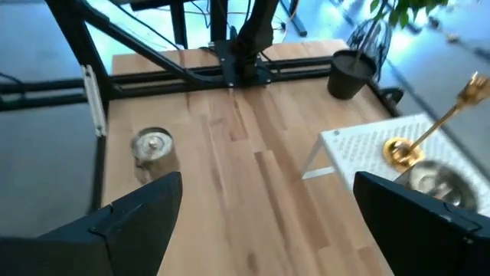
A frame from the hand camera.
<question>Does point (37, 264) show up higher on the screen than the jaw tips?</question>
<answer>no</answer>
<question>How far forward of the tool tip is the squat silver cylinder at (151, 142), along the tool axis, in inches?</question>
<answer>13.1 inches</answer>
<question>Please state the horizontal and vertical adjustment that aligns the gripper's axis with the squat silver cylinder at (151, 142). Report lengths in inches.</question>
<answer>left by 7.6 inches / down by 4.5 inches</answer>
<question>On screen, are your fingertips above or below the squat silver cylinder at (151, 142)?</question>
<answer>below</answer>
